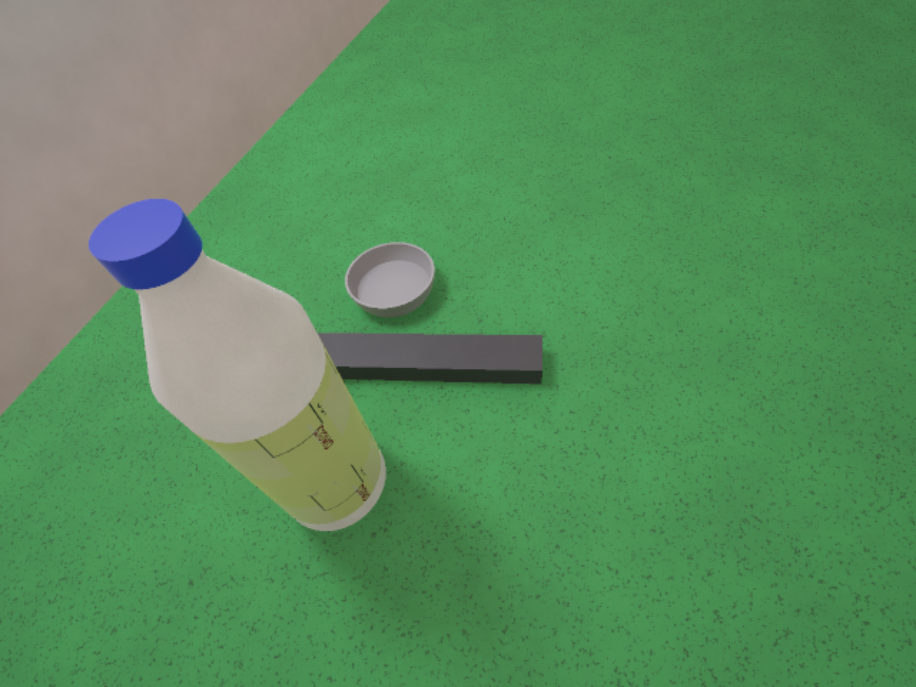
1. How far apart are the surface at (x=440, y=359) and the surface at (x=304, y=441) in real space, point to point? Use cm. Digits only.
14.9
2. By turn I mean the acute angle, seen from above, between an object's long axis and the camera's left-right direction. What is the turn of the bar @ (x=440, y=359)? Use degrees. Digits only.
5
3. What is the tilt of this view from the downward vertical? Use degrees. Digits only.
37
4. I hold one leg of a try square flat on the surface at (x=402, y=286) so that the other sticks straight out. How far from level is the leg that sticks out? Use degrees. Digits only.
90
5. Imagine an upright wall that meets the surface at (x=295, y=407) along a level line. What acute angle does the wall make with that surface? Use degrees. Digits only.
0
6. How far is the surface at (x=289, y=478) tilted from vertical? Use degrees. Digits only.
0
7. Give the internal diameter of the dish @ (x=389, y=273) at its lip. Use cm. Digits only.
7.1
